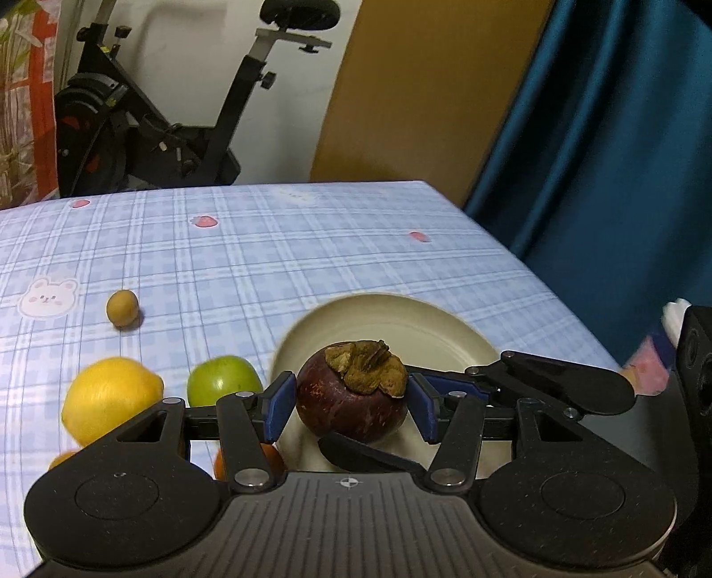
Estimate how far pixel 332,150 lies from the tiny brown fruit at 121,308 in the physical scene. I need it in inches.
18.4
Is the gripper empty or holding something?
The gripper is closed around a dark, round fruit.
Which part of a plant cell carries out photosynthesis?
The chloroplast
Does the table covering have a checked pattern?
Yes, it does.
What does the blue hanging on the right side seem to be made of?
It seems to be made of fabric.
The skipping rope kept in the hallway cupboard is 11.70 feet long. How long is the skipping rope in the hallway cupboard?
11.70 feet
